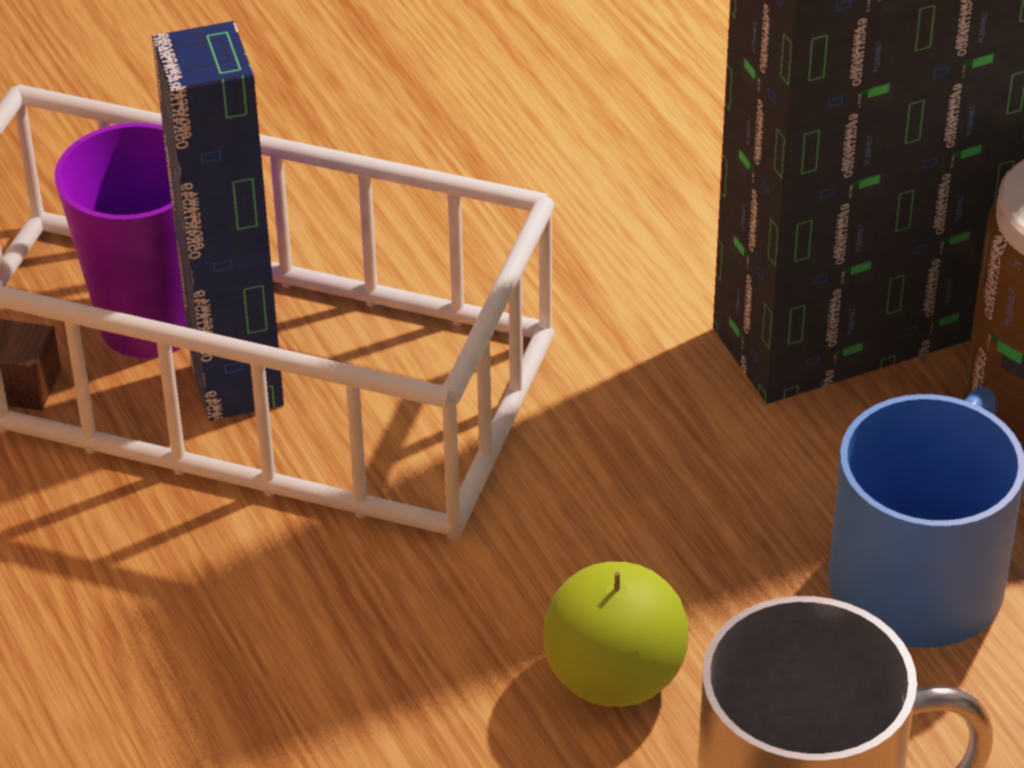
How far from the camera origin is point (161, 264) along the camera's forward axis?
1.407 meters

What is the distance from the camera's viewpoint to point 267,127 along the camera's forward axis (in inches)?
62.47

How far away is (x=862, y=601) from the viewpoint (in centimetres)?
131.0

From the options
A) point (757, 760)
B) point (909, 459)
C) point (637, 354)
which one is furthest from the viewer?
point (637, 354)

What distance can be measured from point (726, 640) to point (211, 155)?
331 mm

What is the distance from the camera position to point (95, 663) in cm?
131.2

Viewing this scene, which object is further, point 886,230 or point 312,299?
point 312,299

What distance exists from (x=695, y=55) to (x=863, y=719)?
0.522m

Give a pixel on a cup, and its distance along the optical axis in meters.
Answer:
[124,245], 1.391 meters

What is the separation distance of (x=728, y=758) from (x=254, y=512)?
12.52 inches

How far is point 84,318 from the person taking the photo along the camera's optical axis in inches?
52.75

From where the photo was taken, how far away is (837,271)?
4.537 feet

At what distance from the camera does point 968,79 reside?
4.369ft

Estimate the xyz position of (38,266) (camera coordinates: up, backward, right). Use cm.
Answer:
(6.1, -150.6, -24.7)

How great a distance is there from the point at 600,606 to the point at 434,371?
23.0cm

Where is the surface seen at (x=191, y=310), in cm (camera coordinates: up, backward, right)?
(3.5, -139.0, -15.4)

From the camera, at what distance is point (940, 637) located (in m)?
1.310

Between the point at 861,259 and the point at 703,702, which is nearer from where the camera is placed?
the point at 703,702
